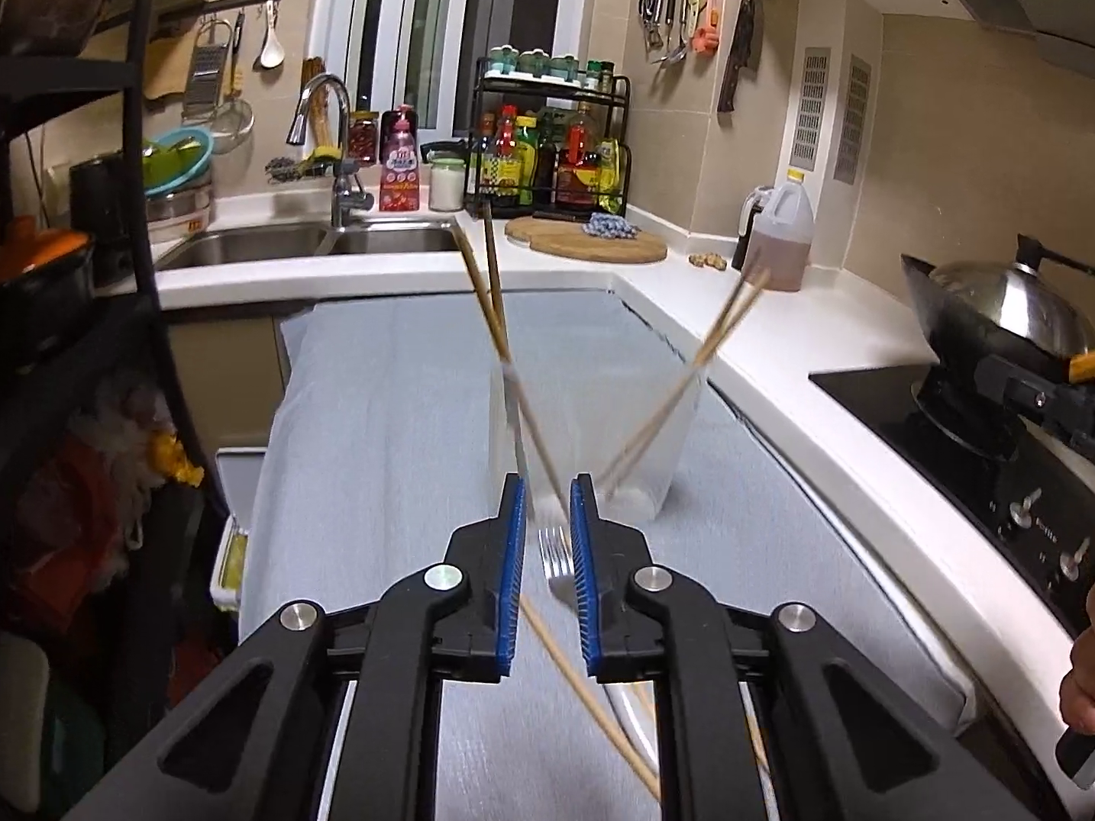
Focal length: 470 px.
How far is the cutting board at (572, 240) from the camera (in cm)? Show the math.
Real size ≈ 33.3 cm
Edge pixels: (505, 232), (666, 253)
Size in pixels = √((666 − 505)² + (253 − 232)²) = 162 px
Distance = focal length × real size ÷ size in pixels = 470 × 33.3 ÷ 162 = 96.6 cm
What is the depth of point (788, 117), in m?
0.851
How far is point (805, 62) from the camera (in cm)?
76.0
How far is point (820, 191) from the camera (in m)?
0.819
